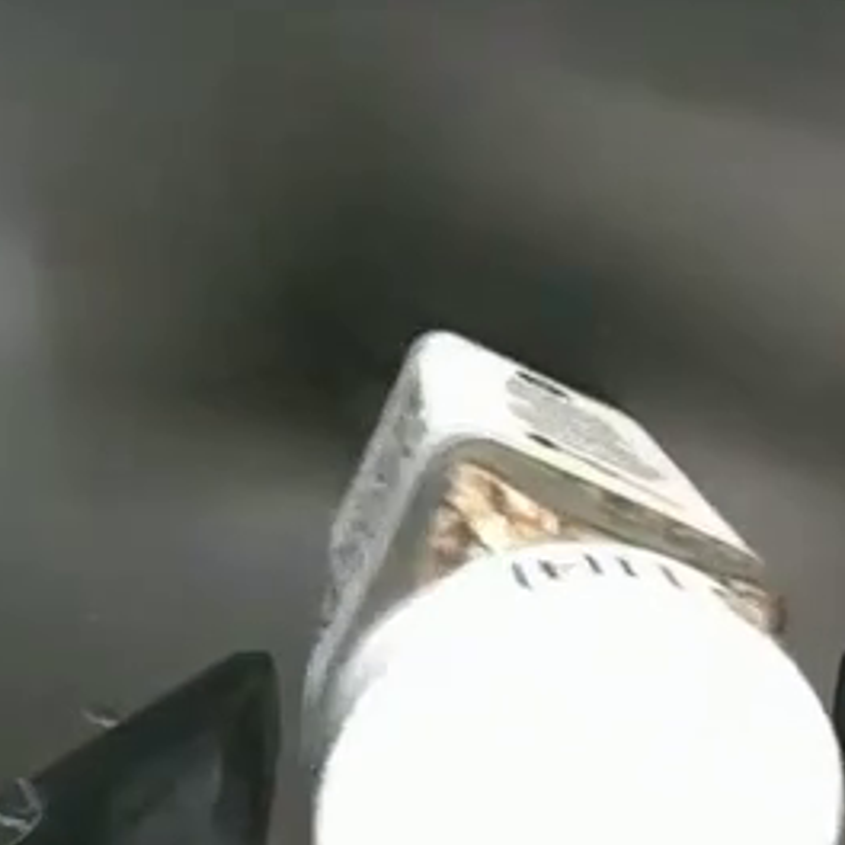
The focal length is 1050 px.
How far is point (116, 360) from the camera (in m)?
0.176
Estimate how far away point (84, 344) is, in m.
0.175
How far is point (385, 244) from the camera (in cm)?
17.2
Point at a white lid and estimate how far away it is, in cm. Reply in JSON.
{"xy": [587, 776], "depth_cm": 9.1}
